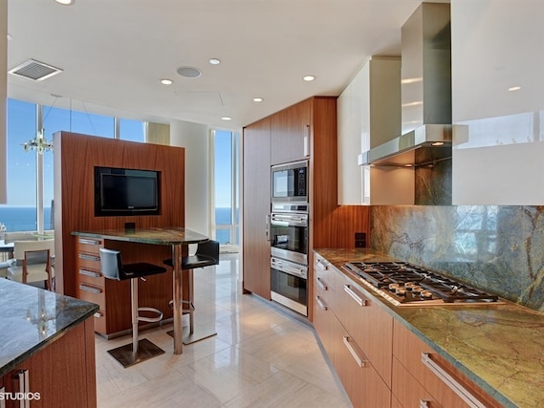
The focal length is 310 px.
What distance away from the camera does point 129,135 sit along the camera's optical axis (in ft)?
23.0

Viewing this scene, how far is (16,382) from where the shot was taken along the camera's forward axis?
0.82 metres

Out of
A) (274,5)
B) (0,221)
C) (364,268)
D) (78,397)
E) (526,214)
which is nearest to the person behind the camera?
(78,397)

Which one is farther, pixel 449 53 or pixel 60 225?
pixel 60 225

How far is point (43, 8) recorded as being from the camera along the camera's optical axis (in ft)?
5.74

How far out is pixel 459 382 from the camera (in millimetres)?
966

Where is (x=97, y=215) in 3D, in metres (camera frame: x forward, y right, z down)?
(3.45, -1.97, 0.13)

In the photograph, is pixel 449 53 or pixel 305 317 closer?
pixel 449 53

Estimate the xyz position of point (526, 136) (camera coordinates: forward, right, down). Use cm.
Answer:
(105, 85, -23)

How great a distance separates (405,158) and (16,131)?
646cm

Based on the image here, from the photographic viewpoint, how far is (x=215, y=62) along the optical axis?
2.47m

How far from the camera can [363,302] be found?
1.73 m

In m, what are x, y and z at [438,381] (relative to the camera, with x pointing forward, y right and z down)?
(1.08, 0.57, 0.61)

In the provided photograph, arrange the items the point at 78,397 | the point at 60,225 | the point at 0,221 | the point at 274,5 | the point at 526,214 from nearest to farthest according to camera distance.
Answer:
the point at 78,397 < the point at 526,214 < the point at 274,5 < the point at 60,225 < the point at 0,221

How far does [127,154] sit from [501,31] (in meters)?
3.55

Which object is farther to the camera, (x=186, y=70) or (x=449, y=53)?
(x=186, y=70)

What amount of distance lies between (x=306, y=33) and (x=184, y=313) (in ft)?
9.90

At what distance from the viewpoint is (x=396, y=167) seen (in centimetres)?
242

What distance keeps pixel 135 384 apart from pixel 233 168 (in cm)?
592

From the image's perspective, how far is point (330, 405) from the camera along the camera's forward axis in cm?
210

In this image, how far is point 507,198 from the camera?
1.14 meters

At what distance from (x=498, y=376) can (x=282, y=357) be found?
2.13 metres

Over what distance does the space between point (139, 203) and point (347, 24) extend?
9.67 ft
